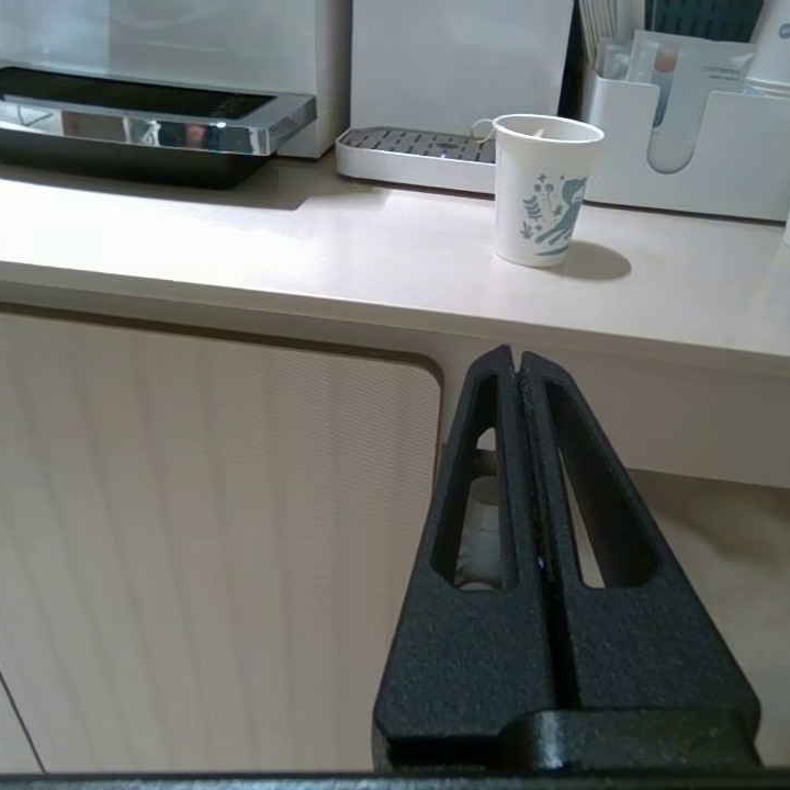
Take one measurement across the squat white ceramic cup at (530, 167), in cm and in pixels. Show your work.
True span ≈ 10.6 cm
Edge pixels: (507, 259), (543, 116)
Span in pixels = √((543 - 507)² + (259 - 116)²) = 147 px
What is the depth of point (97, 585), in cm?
60.5
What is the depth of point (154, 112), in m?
0.578
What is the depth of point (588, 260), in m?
0.534
